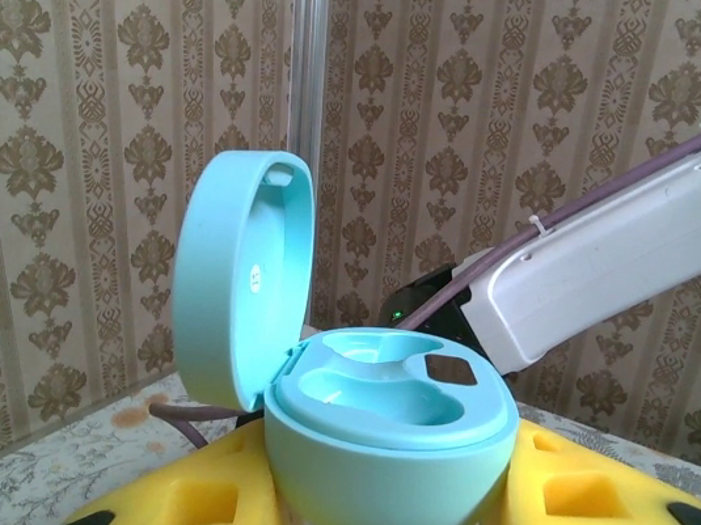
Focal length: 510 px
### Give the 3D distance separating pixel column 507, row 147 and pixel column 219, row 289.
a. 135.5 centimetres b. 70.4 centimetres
b. 70.4 centimetres

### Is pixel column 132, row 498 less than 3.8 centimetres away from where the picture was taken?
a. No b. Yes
a. No

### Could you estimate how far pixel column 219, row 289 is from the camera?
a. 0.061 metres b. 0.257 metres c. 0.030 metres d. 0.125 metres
a. 0.061 metres

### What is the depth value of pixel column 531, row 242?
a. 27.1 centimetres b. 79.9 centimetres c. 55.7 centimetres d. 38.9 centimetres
a. 27.1 centimetres

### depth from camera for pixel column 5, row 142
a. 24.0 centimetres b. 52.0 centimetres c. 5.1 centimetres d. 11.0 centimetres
b. 52.0 centimetres

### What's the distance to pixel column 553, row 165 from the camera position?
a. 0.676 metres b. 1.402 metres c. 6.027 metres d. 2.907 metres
a. 0.676 metres

